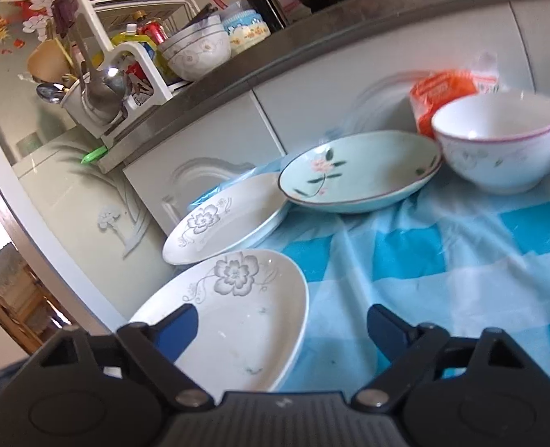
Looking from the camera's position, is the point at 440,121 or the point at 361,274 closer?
the point at 361,274

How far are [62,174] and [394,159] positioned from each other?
0.663m

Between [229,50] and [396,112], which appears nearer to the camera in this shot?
[396,112]

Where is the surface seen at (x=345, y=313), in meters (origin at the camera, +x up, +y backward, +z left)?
(-0.055, -0.180, -0.043)

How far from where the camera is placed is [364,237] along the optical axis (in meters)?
0.232

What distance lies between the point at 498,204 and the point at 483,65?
17.8 cm

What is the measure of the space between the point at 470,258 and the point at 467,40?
285 millimetres

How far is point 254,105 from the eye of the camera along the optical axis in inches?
16.83

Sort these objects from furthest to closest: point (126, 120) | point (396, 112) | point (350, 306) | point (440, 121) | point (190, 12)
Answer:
1. point (190, 12)
2. point (126, 120)
3. point (396, 112)
4. point (440, 121)
5. point (350, 306)

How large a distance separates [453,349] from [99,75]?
588 millimetres

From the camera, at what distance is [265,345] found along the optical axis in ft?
0.612

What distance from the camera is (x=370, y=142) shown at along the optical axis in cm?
34.0

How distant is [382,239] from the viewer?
0.221m

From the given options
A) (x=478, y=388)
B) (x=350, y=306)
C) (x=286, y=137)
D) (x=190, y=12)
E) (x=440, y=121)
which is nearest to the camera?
(x=478, y=388)

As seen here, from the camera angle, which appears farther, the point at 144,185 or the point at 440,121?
the point at 144,185

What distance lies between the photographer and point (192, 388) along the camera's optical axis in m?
0.059

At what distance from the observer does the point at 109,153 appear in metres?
0.574

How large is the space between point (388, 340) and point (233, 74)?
1.282 ft

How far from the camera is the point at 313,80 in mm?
378

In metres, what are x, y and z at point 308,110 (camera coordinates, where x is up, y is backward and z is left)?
(0.157, -0.407, -0.045)

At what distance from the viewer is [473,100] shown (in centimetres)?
23.0

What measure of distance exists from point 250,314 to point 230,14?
0.647m

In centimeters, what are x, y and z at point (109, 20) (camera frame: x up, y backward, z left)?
(44.3, -48.8, 35.9)
